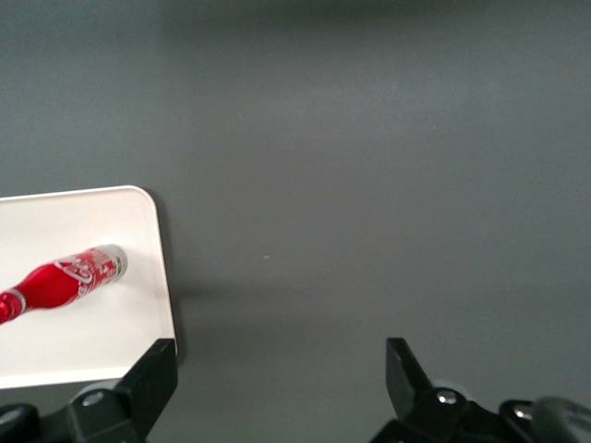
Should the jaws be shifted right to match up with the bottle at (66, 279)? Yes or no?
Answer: no
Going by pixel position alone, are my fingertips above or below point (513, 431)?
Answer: above
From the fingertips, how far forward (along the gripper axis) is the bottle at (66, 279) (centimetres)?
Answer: 21.5 cm
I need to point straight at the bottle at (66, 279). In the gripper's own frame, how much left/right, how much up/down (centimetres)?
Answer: left 23.8 cm and down 3.5 cm
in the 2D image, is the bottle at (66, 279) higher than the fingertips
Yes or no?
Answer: yes
